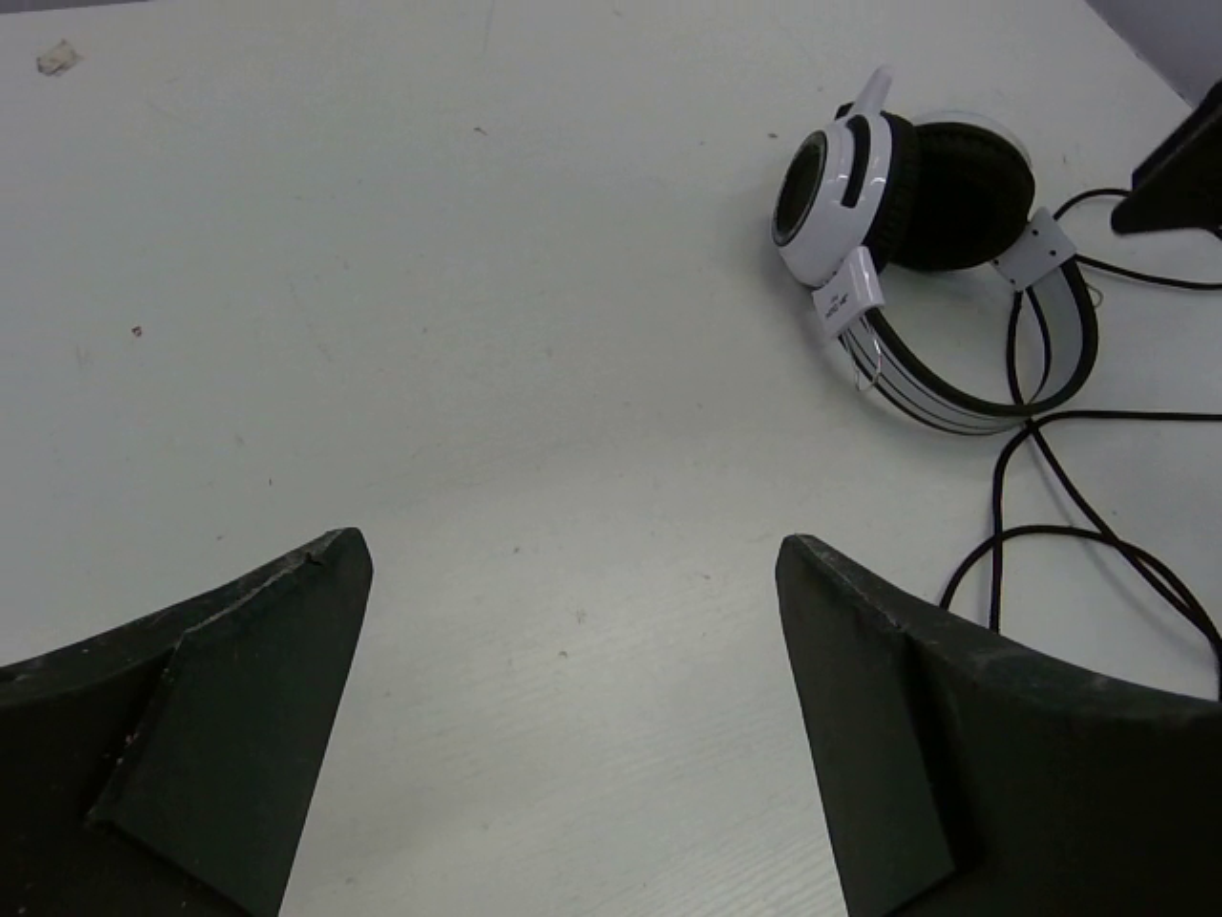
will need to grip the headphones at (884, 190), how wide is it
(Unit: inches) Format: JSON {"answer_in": 5.5}
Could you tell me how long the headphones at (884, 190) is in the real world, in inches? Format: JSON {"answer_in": 7.9}
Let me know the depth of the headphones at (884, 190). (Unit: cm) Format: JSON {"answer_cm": 39.0}
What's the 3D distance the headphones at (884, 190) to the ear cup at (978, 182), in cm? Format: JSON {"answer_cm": 6.8}
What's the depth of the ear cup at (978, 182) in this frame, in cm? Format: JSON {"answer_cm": 41.5}
